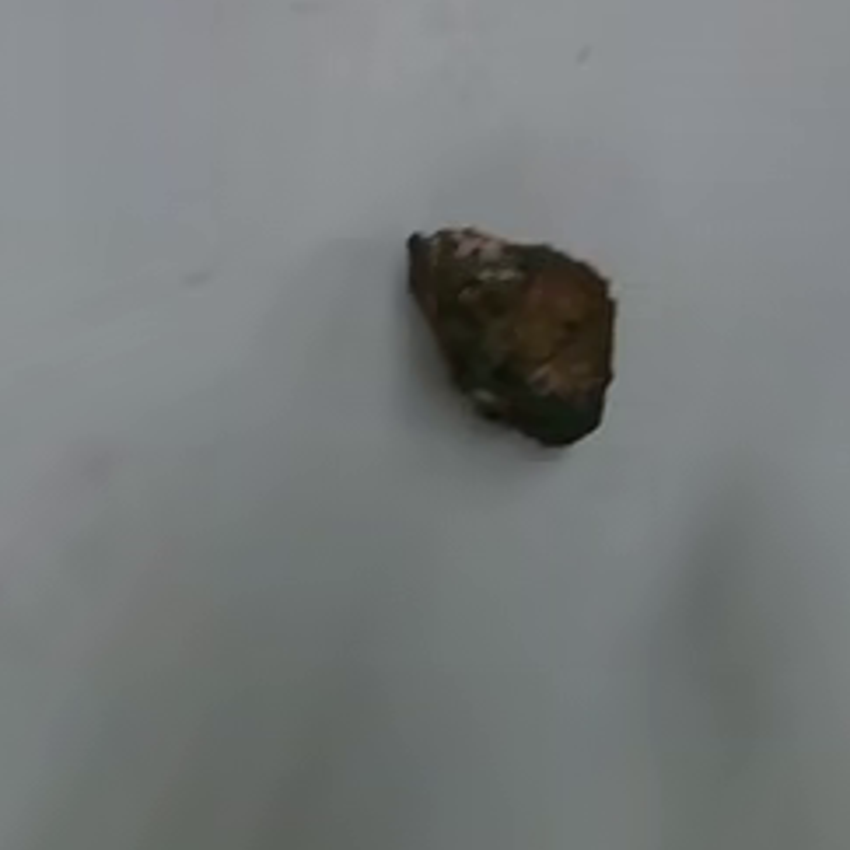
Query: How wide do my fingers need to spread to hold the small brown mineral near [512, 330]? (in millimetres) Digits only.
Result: 19
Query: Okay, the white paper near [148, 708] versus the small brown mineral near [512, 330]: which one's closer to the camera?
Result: small brown mineral
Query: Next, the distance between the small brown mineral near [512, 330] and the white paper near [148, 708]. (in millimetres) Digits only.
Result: 65
